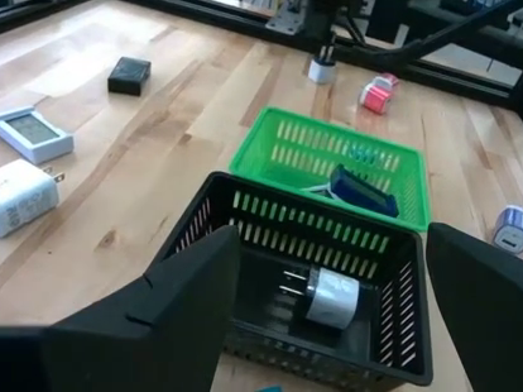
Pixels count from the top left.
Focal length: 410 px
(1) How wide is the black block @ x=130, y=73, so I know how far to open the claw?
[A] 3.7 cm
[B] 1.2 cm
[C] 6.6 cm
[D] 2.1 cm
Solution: A
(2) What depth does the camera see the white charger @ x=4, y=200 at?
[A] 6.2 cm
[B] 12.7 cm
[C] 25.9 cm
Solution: C
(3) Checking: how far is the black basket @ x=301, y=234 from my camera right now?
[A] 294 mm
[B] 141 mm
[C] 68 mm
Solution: A
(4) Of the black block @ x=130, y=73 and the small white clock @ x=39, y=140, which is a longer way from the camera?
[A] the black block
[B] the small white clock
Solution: A
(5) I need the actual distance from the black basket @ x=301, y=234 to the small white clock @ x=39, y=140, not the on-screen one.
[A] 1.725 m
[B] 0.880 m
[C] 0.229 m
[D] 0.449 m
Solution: C
